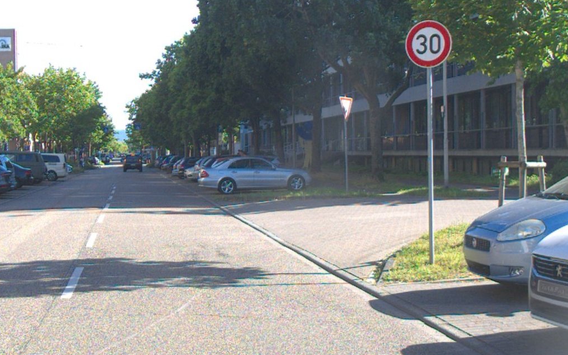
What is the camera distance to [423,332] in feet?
27.4

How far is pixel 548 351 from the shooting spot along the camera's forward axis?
7347 millimetres

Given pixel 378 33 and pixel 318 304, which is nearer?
pixel 318 304

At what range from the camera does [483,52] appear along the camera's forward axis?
13534 millimetres

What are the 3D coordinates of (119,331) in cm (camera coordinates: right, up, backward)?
(-150, -134, -813)

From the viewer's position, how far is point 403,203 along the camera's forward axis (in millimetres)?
24420

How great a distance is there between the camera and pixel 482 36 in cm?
1408

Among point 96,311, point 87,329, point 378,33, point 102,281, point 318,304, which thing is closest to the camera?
point 87,329

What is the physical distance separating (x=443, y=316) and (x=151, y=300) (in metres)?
3.16

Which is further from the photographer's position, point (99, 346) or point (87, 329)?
point (87, 329)

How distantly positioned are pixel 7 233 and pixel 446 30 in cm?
1130

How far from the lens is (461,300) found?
389 inches

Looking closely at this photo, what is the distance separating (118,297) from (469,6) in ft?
23.4

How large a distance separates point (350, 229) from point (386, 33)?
15104mm

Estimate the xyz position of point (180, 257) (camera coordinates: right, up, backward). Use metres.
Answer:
(-1.67, -1.23, -14.46)

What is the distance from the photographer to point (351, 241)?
16196mm

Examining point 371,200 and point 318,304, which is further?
point 371,200

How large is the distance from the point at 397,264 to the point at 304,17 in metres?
24.8

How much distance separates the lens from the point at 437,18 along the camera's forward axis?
541 inches

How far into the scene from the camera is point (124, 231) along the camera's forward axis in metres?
19.0

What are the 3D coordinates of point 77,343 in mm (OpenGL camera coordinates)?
(-1754, -1351, -7571)

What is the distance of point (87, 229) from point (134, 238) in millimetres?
2525

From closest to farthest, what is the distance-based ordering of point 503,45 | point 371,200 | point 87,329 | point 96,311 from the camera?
point 87,329
point 96,311
point 503,45
point 371,200
